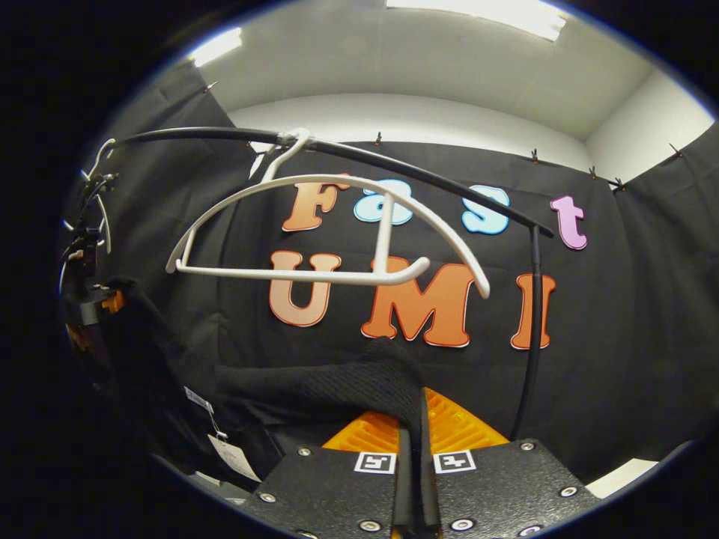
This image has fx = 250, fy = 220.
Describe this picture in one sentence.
A fisheye view shows a black and orange gripper holding dark fabric by a black rail with a white hanger, in front of a black curtain with colourful letters reading "Fast UMI".

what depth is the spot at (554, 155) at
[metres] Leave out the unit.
1.087

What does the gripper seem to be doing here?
It seems to be handling a piece of black clothing near a rail with hangers.

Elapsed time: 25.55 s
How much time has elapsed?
25.55 seconds

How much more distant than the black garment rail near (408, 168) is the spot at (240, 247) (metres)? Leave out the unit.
0.801

